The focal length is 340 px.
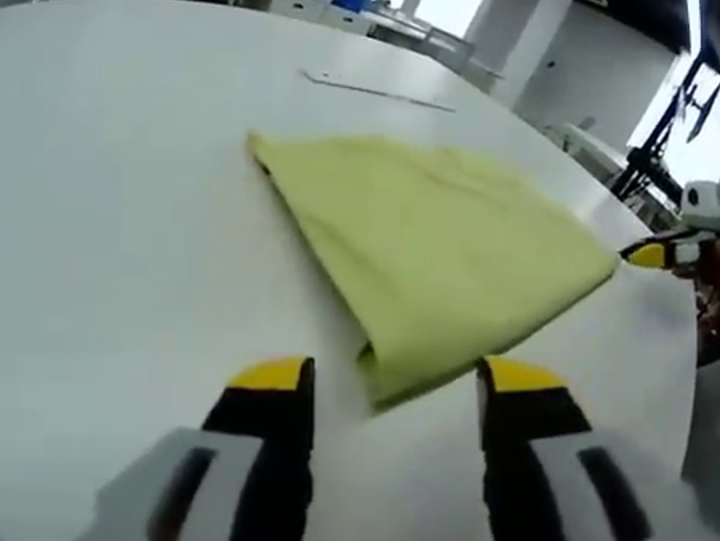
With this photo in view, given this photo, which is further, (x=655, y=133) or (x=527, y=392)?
(x=655, y=133)

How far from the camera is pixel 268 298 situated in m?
0.154

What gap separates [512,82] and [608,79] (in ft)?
5.188

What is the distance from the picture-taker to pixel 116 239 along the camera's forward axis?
136mm

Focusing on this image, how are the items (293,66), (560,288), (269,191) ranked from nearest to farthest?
(269,191) < (560,288) < (293,66)

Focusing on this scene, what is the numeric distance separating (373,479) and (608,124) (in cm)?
529.4

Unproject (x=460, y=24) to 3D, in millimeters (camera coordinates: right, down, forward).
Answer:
(1569, -3951, 4235)

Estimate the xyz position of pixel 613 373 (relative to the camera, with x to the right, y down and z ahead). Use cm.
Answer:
(18.7, 8.8, 19.5)

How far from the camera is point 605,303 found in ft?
0.860

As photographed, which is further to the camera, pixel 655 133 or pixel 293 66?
pixel 655 133

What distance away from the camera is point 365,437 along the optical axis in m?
0.123

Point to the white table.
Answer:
(58, 212)

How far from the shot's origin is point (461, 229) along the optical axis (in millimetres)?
247

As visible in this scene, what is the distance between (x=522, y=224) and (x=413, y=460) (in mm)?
251

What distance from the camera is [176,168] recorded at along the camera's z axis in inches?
7.35

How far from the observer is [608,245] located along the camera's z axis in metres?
0.377

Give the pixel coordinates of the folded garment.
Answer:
[426,252]

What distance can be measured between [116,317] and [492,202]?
1.012ft

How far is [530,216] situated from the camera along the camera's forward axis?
316 mm
